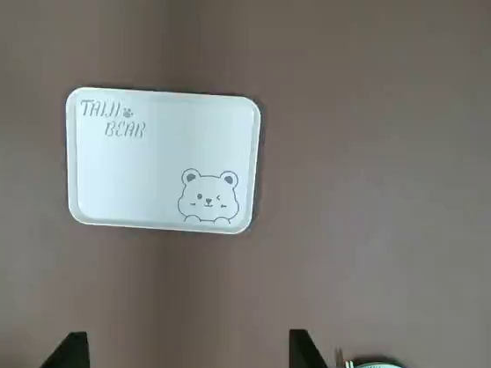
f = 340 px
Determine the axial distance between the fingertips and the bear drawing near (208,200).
That'd be 42.4 centimetres.

